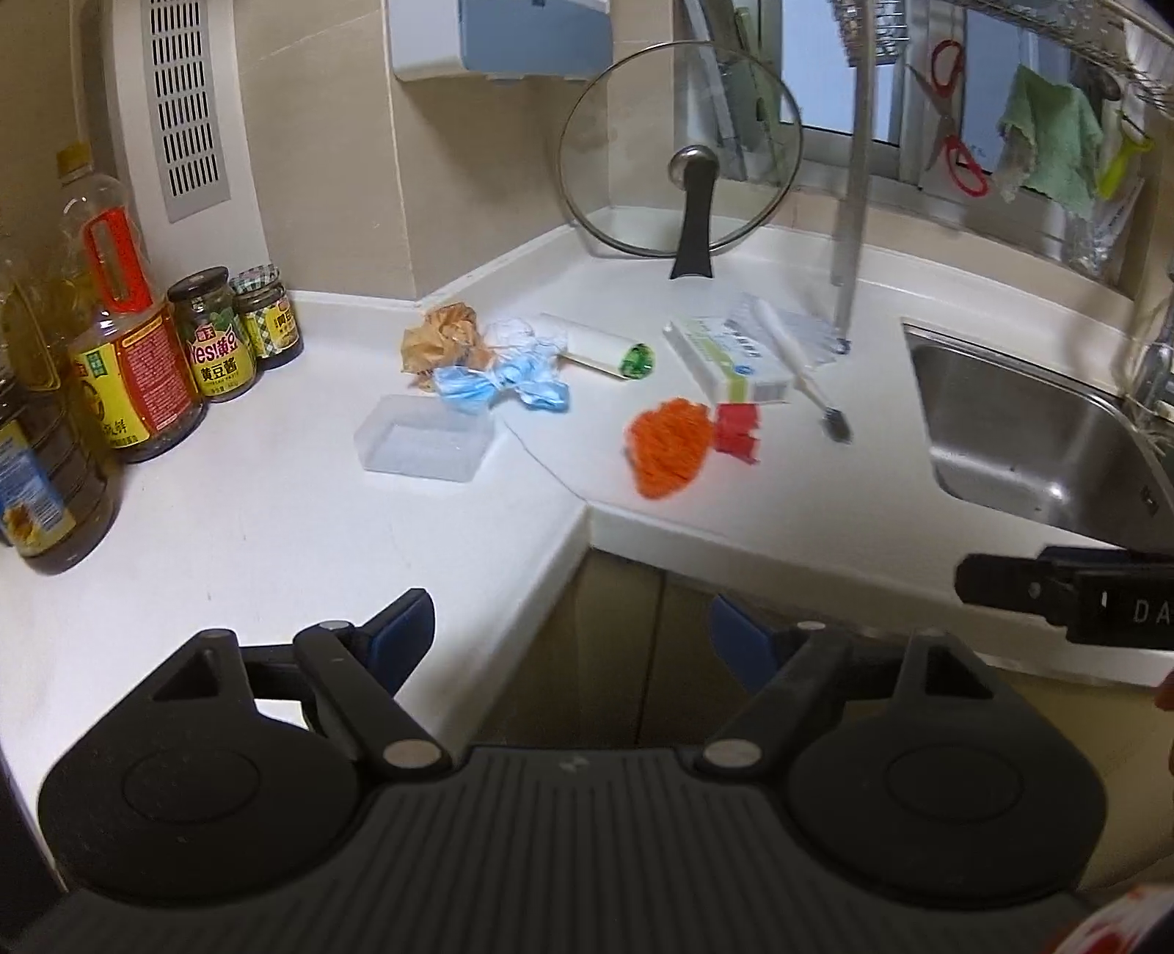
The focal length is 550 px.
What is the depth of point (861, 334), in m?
0.549
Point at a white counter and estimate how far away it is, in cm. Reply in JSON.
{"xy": [293, 514], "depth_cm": 33.7}
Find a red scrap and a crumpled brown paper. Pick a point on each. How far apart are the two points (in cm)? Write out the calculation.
Red scrap: at (736, 430), depth ≈ 35.7 cm
Crumpled brown paper: at (444, 344), depth ≈ 39.1 cm
Offset in the image plane ≈ 21.5 cm
Depth offset = 39.1 - 35.7 = 3.4 cm
Distance = √(offset in the image plane² + depth offset²) = √(21.5² + 3.4²) = 21.8 cm
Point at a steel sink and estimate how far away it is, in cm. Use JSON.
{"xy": [1041, 448], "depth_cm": 57.2}
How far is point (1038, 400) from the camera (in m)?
0.548
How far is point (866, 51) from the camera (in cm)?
32.5
